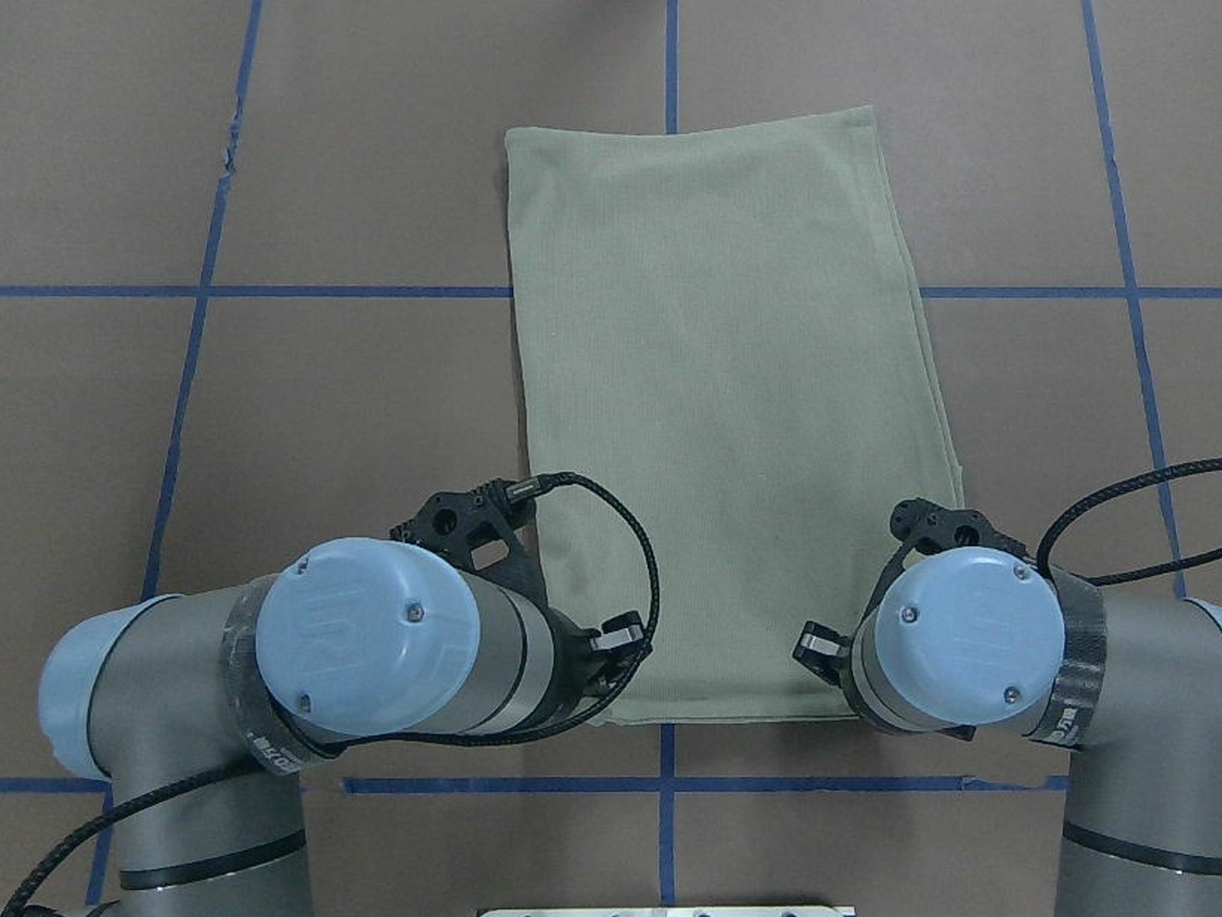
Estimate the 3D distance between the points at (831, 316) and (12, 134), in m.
0.757
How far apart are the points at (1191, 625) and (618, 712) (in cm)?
42.9
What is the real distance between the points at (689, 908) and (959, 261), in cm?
56.2
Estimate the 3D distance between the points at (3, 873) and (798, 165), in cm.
82.4
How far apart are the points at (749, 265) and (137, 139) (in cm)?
56.7
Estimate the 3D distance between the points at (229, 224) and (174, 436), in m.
0.201
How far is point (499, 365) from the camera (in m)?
0.868
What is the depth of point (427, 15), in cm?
99.9
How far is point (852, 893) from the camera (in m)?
0.736
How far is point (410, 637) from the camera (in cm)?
40.0
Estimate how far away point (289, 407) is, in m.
0.857
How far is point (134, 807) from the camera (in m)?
0.429
